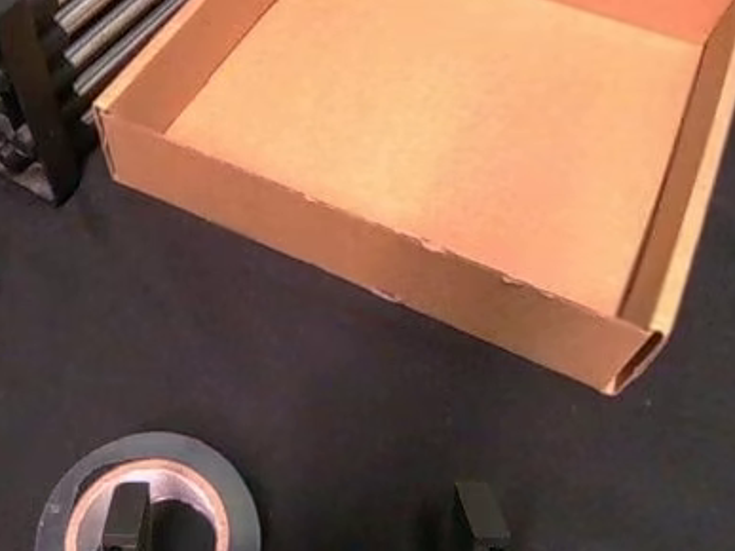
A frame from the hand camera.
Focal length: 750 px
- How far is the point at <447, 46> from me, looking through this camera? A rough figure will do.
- 35 centimeters
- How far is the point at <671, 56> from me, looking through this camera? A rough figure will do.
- 36 centimeters
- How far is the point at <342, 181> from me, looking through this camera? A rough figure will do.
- 30 centimeters
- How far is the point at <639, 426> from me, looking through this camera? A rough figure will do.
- 25 centimeters
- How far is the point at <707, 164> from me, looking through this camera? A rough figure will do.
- 26 centimeters
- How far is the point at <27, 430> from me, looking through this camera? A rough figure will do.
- 23 centimeters
